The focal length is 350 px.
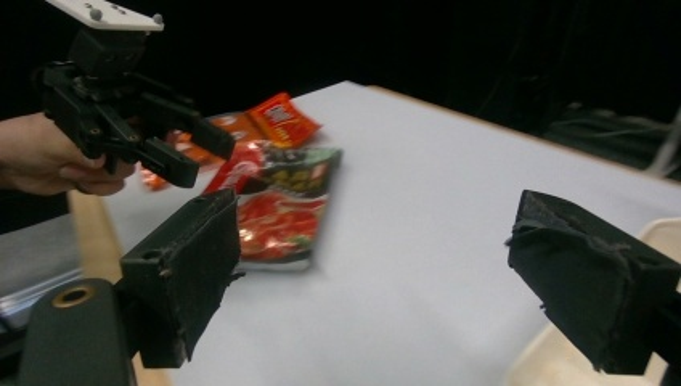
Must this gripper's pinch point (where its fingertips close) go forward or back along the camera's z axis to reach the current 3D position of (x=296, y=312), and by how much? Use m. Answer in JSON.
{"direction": "forward", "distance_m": 0.169}

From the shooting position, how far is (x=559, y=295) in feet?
0.258

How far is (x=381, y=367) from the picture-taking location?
0.787 feet

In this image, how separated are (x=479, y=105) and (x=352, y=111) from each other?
1.181 m

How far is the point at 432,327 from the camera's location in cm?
26.2

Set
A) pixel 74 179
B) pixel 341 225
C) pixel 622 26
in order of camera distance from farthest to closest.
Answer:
pixel 622 26 → pixel 341 225 → pixel 74 179

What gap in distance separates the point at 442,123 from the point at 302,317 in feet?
1.288

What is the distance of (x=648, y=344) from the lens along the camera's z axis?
0.065m

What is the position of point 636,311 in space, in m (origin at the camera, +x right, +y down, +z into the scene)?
(0.054, 0.021, 0.063)

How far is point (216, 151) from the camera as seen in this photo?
30.4cm

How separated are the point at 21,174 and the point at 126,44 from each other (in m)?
0.144

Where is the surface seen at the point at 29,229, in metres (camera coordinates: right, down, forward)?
(-1.277, 0.147, 1.428)

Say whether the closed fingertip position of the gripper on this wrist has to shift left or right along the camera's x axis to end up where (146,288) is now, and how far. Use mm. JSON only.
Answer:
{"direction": "left", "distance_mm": 44}

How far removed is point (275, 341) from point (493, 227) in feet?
0.762

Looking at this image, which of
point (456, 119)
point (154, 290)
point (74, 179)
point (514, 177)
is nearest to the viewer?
point (154, 290)

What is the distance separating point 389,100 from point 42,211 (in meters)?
1.329

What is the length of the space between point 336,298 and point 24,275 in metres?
1.467

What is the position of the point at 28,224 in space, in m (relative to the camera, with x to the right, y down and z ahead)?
(-1.114, 0.110, 1.239)

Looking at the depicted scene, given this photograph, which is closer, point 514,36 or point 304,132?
point 304,132

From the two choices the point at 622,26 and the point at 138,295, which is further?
the point at 622,26

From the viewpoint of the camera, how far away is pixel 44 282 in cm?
119.9

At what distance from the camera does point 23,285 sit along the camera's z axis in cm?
119.1

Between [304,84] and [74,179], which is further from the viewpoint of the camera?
[304,84]

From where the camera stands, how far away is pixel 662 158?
1.396 m

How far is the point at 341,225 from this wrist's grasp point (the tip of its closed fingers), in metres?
0.254

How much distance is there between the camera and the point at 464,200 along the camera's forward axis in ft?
1.263

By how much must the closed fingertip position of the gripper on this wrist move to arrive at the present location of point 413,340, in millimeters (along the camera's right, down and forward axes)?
(46, 99, 143)
